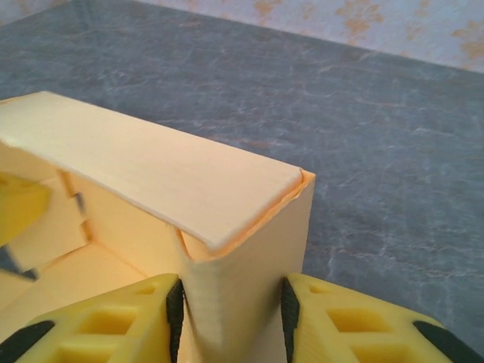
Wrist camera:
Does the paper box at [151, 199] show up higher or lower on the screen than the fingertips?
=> Higher.
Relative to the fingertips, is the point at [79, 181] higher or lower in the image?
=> Higher.
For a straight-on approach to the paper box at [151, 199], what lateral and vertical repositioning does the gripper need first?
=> Left by 20 millimeters and up by 32 millimeters.
